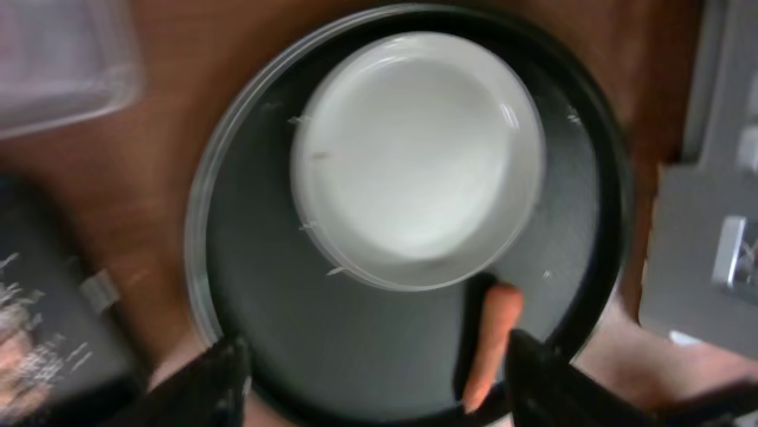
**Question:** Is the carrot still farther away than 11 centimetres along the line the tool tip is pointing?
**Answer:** Yes.

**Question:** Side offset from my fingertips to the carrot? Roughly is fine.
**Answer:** Right 10 centimetres.

